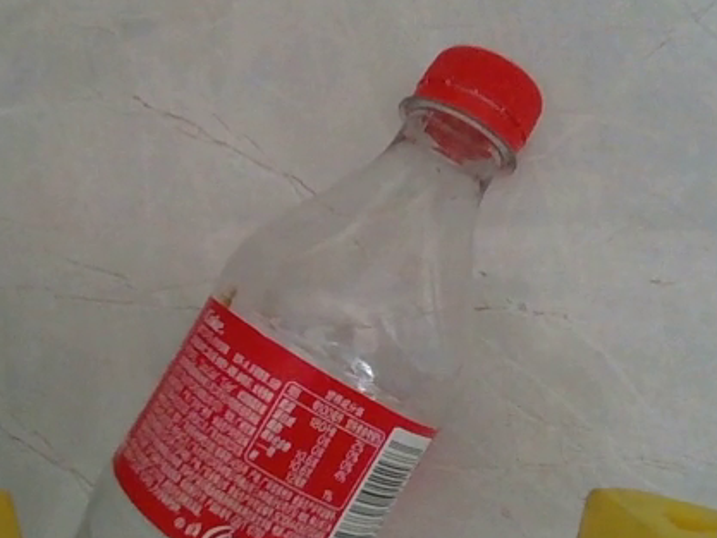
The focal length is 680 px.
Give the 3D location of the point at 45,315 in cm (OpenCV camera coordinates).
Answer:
(-10.0, 1.5, 20.6)

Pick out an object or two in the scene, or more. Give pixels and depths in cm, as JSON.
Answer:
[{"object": "table", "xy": [647, 287], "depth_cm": 17.9}]

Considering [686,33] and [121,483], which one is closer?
[121,483]

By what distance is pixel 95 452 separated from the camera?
0.200 m

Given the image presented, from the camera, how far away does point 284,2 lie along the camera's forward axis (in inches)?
7.93

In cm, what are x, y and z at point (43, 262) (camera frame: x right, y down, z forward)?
(-10.1, -0.2, 20.8)

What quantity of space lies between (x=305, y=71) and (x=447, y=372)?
0.096m

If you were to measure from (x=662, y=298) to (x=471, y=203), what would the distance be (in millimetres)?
53

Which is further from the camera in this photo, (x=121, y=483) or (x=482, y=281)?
(x=482, y=281)

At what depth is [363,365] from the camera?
0.458 ft

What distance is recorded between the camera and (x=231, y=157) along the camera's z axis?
200mm

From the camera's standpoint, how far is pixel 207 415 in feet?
0.452

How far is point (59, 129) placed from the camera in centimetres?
21.1

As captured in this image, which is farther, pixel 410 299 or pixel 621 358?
pixel 621 358

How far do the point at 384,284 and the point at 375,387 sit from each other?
0.94 inches

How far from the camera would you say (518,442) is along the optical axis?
0.593ft

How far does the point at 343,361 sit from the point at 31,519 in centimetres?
13.3

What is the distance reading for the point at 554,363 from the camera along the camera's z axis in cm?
18.1
